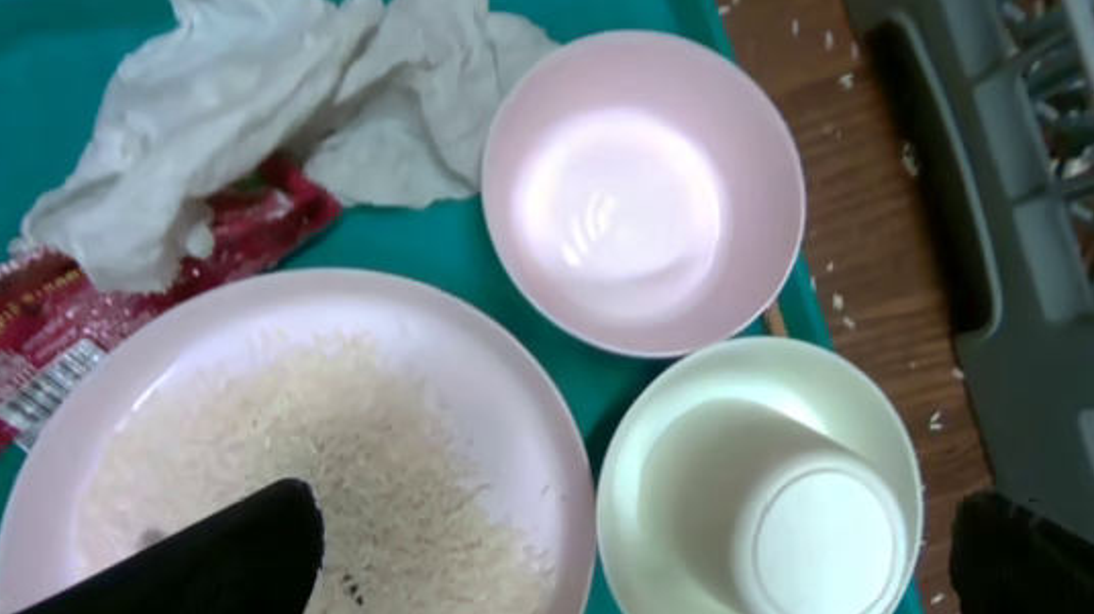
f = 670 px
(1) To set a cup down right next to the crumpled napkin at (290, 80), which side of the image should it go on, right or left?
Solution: left
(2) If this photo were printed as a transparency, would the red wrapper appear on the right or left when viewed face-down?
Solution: right
